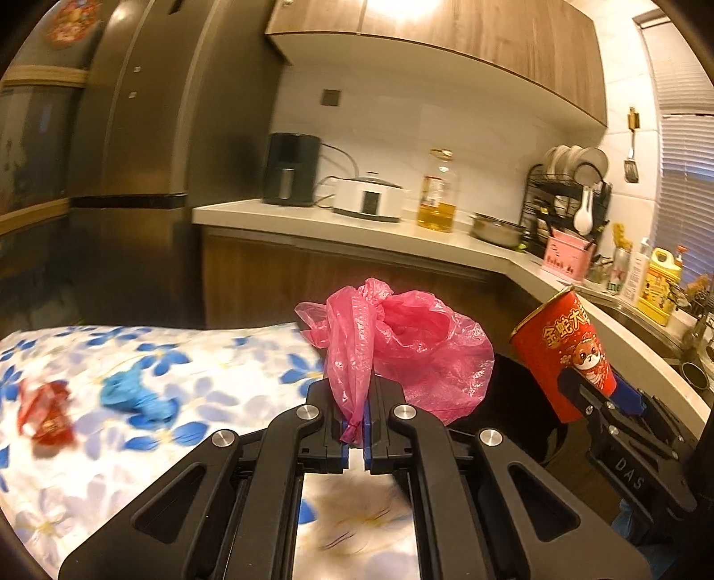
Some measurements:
Taking 50 centimetres as the threshold, is the point at 536,131 beyond it from the camera? Write 1 for yes and 0 for no.
1
What distance separates the point at 284,454 from the camera? Roughly is fine. Don't use digits.
six centimetres
So how far away from us is the point at 278,194 in this picture? Roughly is fine. Don't use digits.
ninety-eight centimetres
Depth estimate for the point at 456,64, please. Roughly is fine. Don't use digits.
seventy-seven centimetres
Give me the depth of the point at 342,136. Roughly is fine. Don't use digits.
one hundred fourteen centimetres
Is it more than 110 centimetres from the camera to the point at 414,255? Write 1 for yes and 0 for no.
0
How far away from the viewer does the point at 322,423 sit? Roughly is fine. Don't use digits.
eight centimetres
Let me check the distance from the point at 414,255 to the point at 322,423. Roughly is fine. Don't use digits.
seventy-three centimetres
